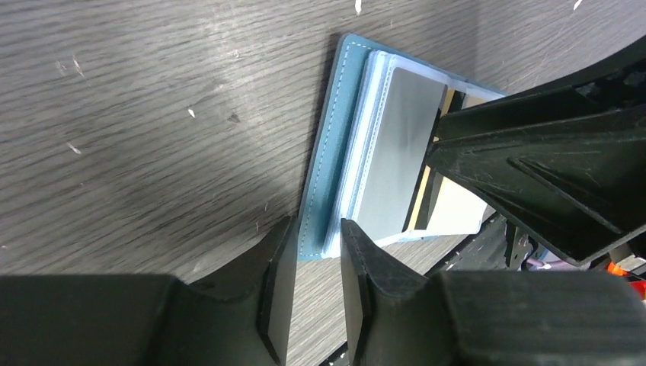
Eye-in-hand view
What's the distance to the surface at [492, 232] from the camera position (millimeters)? 304 mm
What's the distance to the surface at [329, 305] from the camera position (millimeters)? 192 mm
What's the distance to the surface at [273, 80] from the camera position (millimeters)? 124 mm
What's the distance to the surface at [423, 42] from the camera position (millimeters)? 166 mm
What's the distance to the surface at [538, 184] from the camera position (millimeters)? 145 mm
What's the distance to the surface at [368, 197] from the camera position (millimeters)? 162 mm
